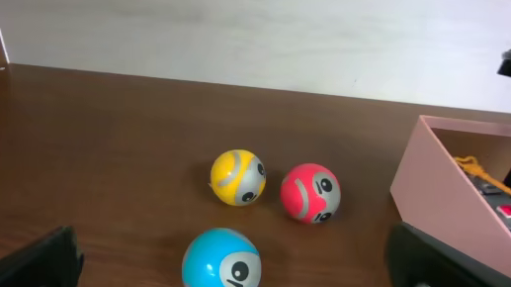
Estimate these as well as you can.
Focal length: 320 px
Need to align with the blue ball at (x=220, y=260): what's my horizontal and vertical correction, in m? -> Approximately 0.010 meters left and 0.107 meters down.
How far should I advance the hand so its fingertips are level with the yellow ball at (x=238, y=172), in m? -> Estimated 0.198 meters.
if the hand moves 0.04 meters straight ahead, does it still fall short of the blue ball at (x=220, y=260)
Answer yes or no. -> Yes.
Estimate how far the yellow ball at (x=238, y=172) sits to the left or right of the gripper tips. Answer in m. -> Something like 0.002 meters right.
